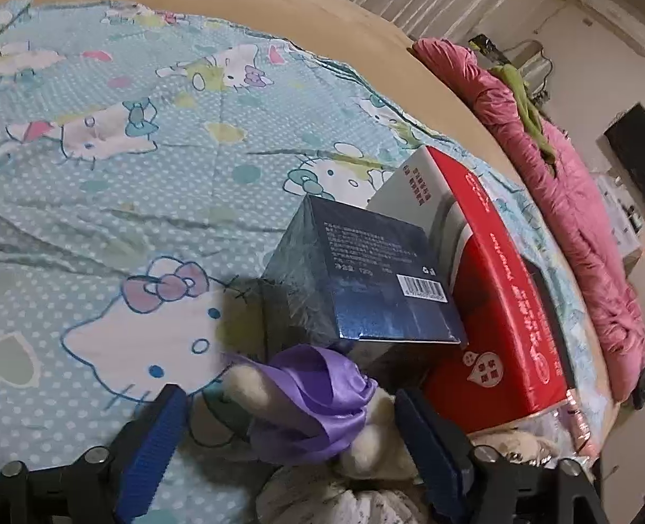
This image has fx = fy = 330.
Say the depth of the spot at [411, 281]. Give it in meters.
0.142

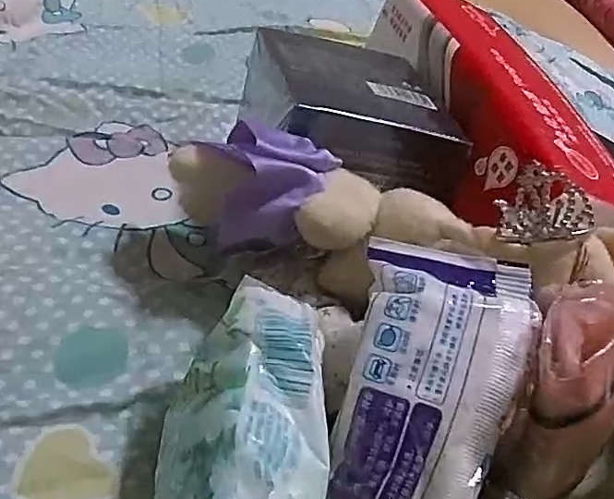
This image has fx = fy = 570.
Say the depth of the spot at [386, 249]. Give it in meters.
0.157

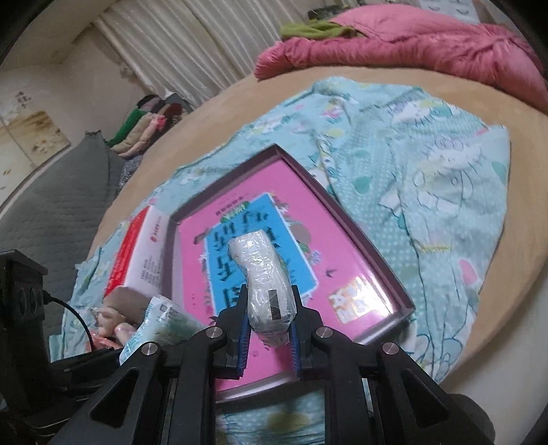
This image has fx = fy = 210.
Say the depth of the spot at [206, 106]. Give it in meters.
1.270

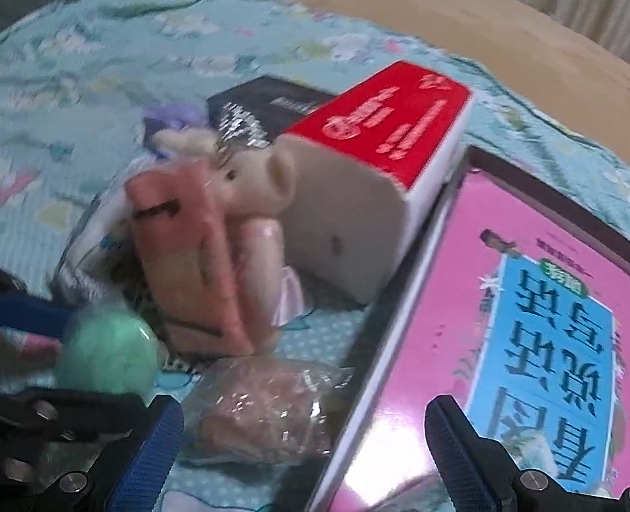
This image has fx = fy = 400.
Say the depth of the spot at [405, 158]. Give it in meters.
0.182

